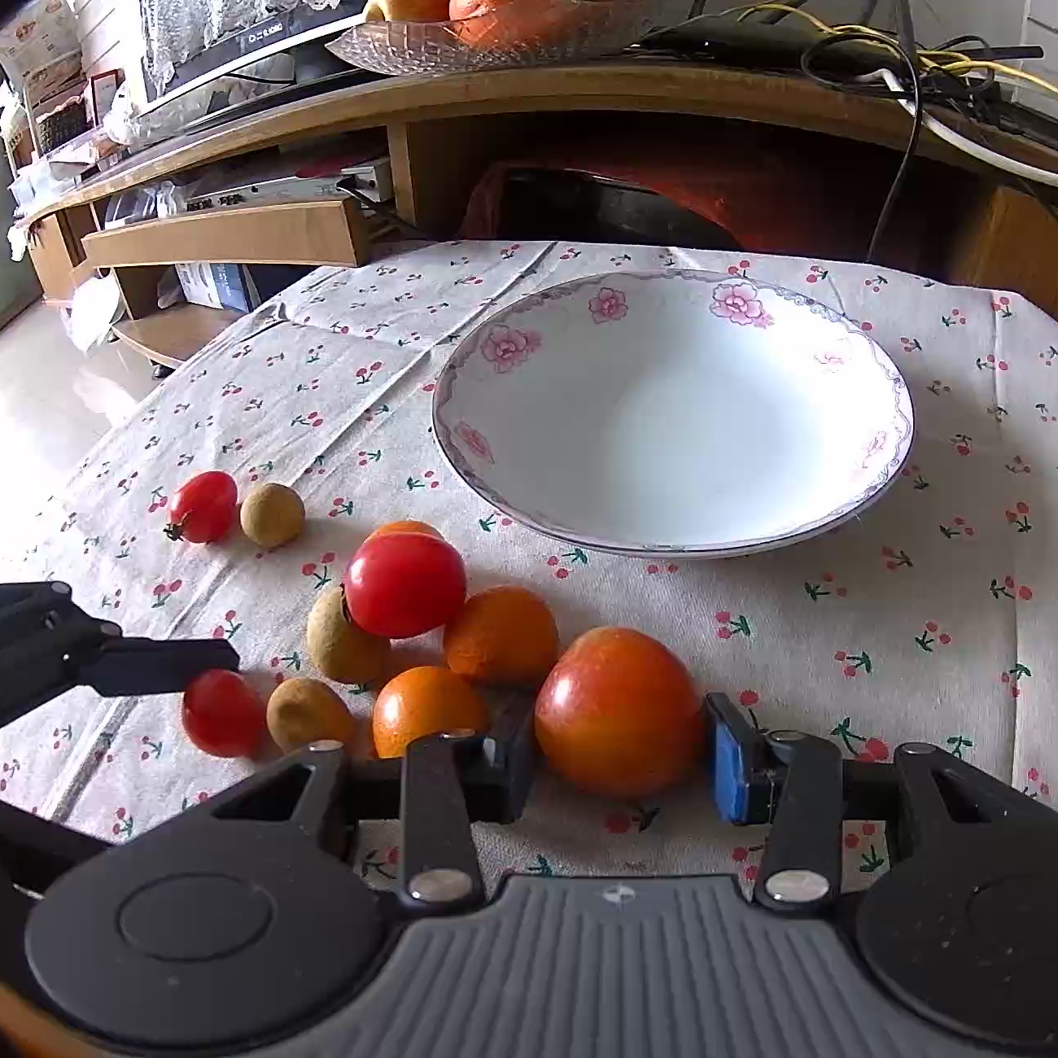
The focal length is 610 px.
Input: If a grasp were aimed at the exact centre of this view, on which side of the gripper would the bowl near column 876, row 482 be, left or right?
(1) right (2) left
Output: 1
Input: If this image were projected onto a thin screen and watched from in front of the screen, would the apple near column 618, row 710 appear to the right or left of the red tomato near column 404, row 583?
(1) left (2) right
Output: 2
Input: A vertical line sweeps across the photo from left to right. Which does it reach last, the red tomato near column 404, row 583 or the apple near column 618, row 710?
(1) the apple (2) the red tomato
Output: 1
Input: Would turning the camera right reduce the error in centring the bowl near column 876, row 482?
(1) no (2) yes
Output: 2
